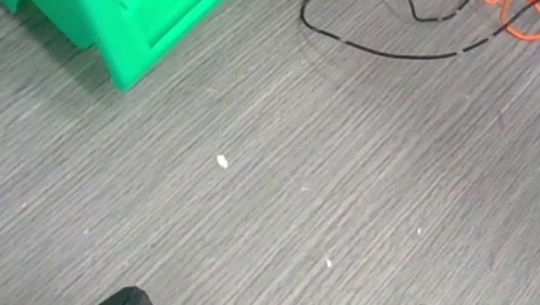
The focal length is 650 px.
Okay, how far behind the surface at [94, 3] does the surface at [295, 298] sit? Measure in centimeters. 5.5 cm
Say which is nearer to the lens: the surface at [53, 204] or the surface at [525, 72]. the surface at [53, 204]
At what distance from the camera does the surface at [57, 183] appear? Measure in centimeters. 24.1 cm
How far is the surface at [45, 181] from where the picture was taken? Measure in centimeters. 24.0 cm
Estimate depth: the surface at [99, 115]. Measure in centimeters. 25.5 cm
